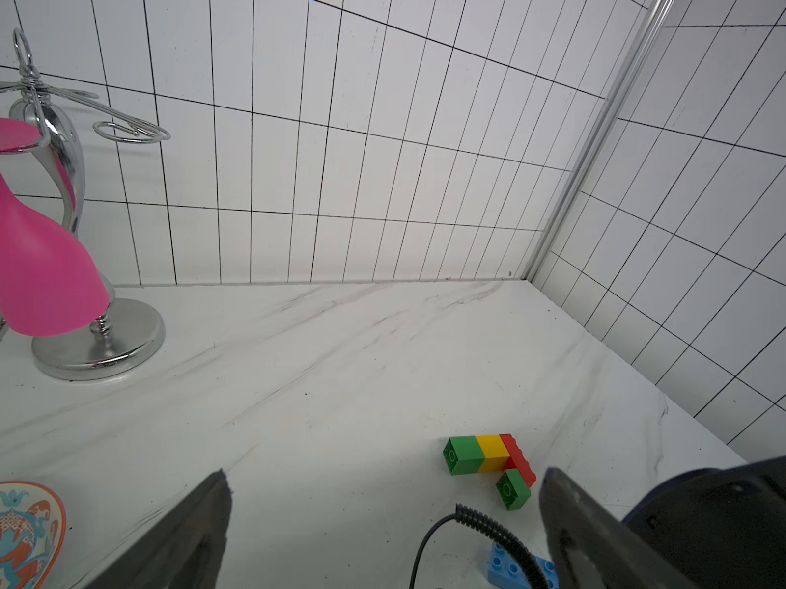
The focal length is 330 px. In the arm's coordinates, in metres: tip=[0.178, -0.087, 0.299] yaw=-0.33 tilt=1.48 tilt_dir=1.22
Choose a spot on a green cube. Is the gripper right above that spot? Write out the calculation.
Green cube: at (512, 489)
Spot straight below the gripper: below the image
Gap right in the image ≈ 0.237 m
Gap up in the image ≈ 0.170 m
Image right, in the arm's axes = (cos(yaw), sin(yaw)) = (cos(-0.33), sin(-0.33)) = (0.946, -0.324)
Image up, in the arm's axes = (-sin(yaw), cos(yaw)) = (0.324, 0.946)
Move = gap right · image right + gap up · image up = 0.237 · (0.946, -0.324) + 0.170 · (0.324, 0.946) = (0.279, 0.084) m
Goal = tip + move = (0.178, -0.087) + (0.279, 0.084) = (0.457, -0.003) m
Length of the move = √(0.279² + 0.084²) = 0.291 m
Lined up (within 0.02 m)? 0.291 ≥ 0.02, so no
